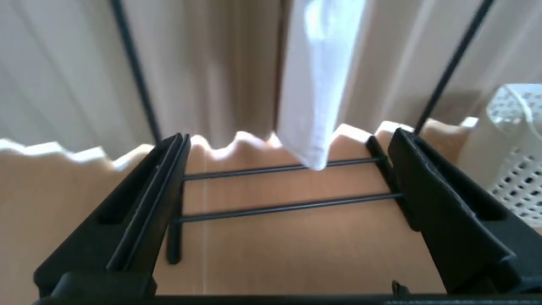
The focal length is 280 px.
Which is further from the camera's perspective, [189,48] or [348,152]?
[348,152]

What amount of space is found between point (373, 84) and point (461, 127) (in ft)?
1.816

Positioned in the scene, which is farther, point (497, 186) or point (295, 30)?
point (497, 186)

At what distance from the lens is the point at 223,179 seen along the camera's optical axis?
38.47 inches

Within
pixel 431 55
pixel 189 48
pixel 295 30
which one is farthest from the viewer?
pixel 431 55

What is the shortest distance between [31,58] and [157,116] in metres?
0.357

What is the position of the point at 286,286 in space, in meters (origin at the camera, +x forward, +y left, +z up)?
(0.733, -0.047, -0.364)

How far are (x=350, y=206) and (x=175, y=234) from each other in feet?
1.814

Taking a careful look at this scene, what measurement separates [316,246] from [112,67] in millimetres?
784

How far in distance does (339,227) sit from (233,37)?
640mm

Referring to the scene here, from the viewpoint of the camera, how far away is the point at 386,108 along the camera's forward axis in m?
1.007

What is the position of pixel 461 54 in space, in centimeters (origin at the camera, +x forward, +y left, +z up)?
(64.1, -44.6, 22.1)

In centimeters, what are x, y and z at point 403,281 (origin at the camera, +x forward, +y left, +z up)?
(74.2, -36.3, -35.6)

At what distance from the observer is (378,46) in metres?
0.868

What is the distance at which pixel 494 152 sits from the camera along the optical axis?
2.594 feet

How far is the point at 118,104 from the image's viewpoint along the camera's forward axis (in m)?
0.886

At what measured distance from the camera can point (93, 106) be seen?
0.890 m

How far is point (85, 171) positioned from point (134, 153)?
0.174 metres

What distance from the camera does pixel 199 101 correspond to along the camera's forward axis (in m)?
0.901

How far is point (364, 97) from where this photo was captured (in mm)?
1014

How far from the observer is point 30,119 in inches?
36.30

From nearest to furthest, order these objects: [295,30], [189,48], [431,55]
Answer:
[295,30]
[189,48]
[431,55]
